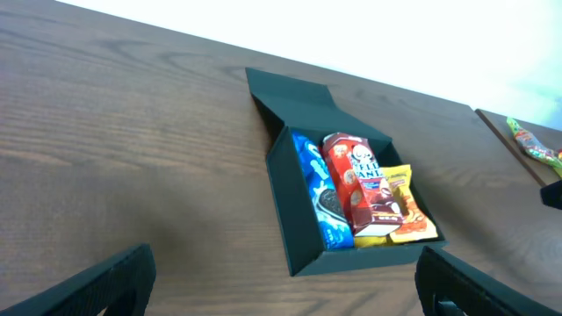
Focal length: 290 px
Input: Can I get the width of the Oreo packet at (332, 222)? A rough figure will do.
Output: 0.03 meters
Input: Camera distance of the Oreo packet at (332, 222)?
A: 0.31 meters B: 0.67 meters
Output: A: 0.31 meters
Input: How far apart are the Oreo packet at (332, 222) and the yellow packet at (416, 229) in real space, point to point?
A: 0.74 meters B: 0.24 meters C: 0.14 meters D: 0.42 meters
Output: C: 0.14 meters
